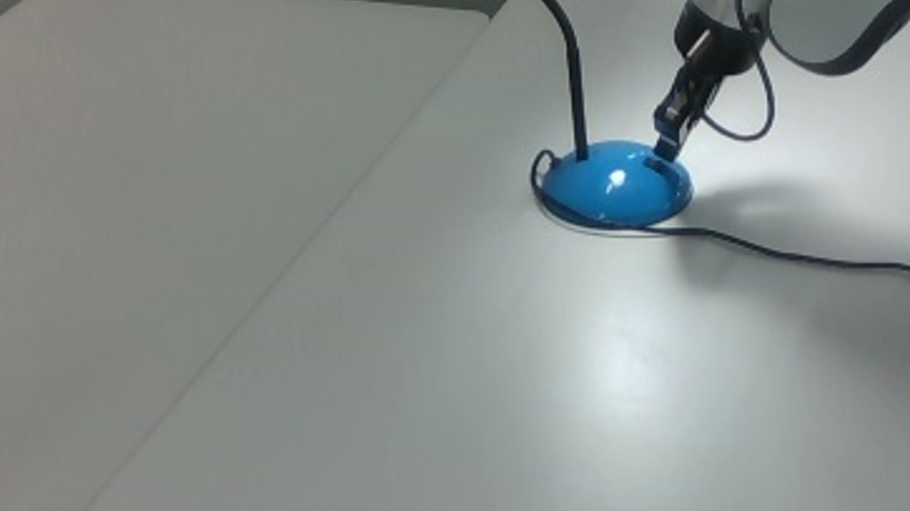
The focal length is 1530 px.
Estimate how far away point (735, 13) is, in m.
1.214
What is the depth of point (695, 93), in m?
1.286
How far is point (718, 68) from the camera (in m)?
1.267
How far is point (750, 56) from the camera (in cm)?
126.6
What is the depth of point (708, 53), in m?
1.258
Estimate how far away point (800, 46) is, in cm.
109.1
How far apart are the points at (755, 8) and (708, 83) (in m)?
0.105
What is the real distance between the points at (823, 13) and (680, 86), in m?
0.235
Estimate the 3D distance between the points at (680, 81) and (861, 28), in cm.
23.9
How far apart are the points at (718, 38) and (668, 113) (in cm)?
7.8
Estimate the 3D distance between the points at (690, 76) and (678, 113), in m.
0.033
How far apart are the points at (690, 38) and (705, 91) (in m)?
0.060
